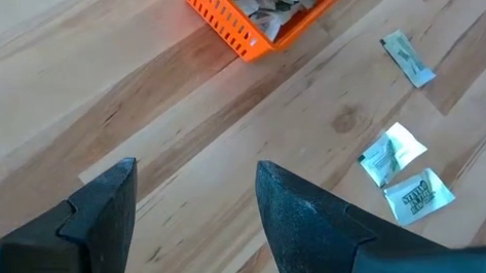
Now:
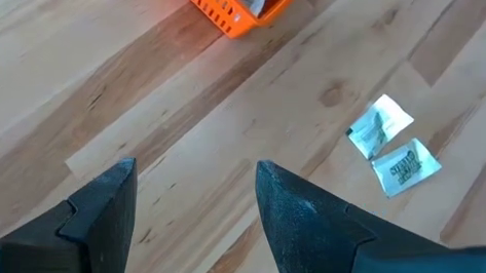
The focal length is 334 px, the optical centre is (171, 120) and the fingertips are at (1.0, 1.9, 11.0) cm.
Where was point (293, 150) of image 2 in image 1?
[305, 173]
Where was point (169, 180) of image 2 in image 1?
[180, 199]
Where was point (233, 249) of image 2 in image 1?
[242, 272]
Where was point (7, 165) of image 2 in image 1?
[23, 177]
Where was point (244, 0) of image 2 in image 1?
[259, 25]
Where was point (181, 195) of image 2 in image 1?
[192, 215]
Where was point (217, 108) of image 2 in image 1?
[230, 129]
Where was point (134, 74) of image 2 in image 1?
[149, 92]
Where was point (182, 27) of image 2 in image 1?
[198, 48]
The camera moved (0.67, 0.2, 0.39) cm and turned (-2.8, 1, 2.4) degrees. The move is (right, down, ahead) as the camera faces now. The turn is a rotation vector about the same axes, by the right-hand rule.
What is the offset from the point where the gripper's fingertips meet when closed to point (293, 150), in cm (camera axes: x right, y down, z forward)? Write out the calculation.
Same point in image 1: (305, 173)
Lens distortion: small
Without the rotation = (305, 173) rotated by (2.8, -1, -2.4) degrees = (299, 151)
Disparity in x = 299 - 293 = 6 px, too small to triangulate
Estimated depth: about 29.1 cm
Right of the camera = (x - centre x) * depth / focal length = (293 - 171) * 29.1 / 334 = 10.6 cm
Down from the camera = (y - centre y) * depth / focal length = (150 - 120) * 29.1 / 334 = 2.6 cm
Offset = (right, down, depth) - fingertips = (10.6, 2.6, 29.1) - (1.0, 1.9, 11.0) = (9.6, 0.7, 18.1) cm
Between the fingers? no
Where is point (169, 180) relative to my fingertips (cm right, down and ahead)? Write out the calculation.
Same point in image 1: (180, 199)
Lens distortion: small
Without the rotation = (180, 199) rotated by (2.8, -1, -2.4) degrees = (177, 182)
Disparity in x = 177 - 169 = 8 px, too small to triangulate
Estimated depth: about 26.1 cm
Right of the camera = (x - centre x) * depth / focal length = (169 - 171) * 26.1 / 334 = -0.2 cm
Down from the camera = (y - centre y) * depth / focal length = (180 - 120) * 26.1 / 334 = 4.7 cm
Offset = (right, down, depth) - fingertips = (-0.2, 4.7, 26.1) - (1.0, 1.9, 11.0) = (-1.2, 2.8, 15.1) cm
Between the fingers? no
